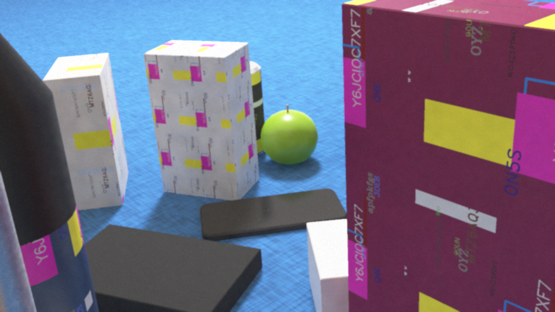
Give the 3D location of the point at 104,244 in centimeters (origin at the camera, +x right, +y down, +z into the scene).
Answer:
(-17.2, 8.9, 64.4)

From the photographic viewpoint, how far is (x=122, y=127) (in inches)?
40.07

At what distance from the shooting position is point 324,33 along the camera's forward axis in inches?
60.19

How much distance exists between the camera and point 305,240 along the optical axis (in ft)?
2.200

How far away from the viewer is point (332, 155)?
866 millimetres

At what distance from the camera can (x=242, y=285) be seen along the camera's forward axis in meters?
0.587

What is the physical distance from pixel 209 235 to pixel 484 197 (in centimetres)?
39.0

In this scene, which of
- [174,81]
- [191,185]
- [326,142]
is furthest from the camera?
[326,142]

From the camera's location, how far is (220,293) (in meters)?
0.556

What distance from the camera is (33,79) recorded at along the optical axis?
1.266ft

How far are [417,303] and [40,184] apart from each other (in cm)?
24.0

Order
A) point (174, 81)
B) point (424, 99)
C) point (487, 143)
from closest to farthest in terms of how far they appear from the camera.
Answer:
point (487, 143) < point (424, 99) < point (174, 81)

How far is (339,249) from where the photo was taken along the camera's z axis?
0.533 meters

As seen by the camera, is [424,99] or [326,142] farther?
[326,142]

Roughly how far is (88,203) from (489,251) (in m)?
0.537

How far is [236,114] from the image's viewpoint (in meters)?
0.733

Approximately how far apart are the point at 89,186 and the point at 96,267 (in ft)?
0.561

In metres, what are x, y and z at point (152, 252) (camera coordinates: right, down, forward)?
(-0.121, 0.094, 0.624)

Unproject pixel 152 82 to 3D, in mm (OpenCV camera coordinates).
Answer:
(-143, -84, 737)

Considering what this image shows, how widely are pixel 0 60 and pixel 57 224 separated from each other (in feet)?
0.345

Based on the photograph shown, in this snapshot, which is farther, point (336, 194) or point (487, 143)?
point (336, 194)

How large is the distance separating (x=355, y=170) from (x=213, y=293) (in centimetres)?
21.6
